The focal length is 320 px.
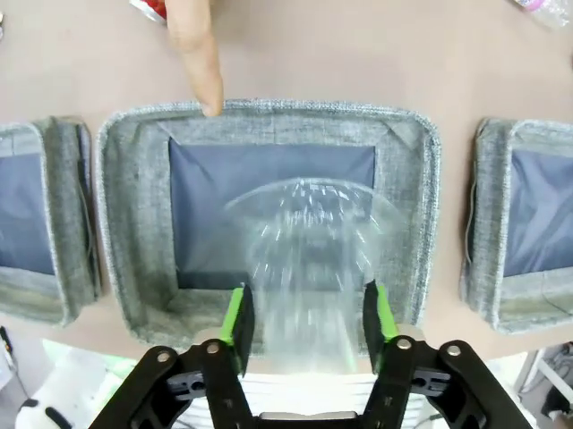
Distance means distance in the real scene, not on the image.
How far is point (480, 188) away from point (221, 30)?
31.0 centimetres

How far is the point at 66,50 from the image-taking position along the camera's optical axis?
287 millimetres

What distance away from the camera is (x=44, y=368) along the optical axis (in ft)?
4.773

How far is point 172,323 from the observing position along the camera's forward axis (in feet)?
1.062

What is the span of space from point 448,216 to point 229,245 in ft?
0.783

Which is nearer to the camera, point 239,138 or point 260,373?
point 239,138

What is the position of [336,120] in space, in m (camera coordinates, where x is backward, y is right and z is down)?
(-0.288, 0.043, -0.092)

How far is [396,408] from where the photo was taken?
7.7 cm

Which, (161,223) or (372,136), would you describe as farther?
(161,223)

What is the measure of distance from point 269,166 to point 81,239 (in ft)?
0.722

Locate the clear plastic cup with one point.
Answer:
[303,224]

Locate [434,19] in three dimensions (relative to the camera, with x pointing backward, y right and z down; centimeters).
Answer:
(-28.0, 15.7, -21.8)

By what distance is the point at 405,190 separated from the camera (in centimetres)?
29.4

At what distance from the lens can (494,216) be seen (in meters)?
0.269

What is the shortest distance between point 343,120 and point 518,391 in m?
2.107

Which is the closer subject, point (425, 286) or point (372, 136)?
point (425, 286)

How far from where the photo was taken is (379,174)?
0.310 metres

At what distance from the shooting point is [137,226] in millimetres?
312
